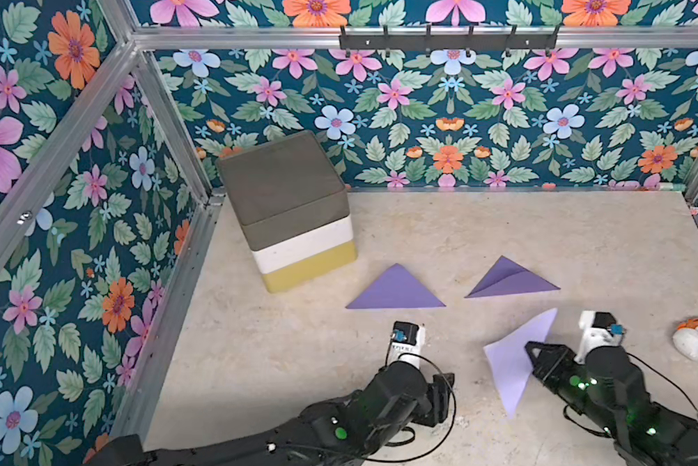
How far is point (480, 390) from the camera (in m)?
0.92
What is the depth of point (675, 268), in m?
1.09
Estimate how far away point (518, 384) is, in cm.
80.7
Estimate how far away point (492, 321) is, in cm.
101.8
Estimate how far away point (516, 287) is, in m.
1.00
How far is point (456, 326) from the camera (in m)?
1.00
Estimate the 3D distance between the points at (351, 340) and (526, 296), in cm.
36.6
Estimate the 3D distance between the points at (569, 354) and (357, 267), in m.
0.51
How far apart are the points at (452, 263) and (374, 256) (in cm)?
17.0
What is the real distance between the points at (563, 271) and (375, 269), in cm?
39.8
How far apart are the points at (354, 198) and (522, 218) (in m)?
0.41
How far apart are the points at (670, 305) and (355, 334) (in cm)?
63.7
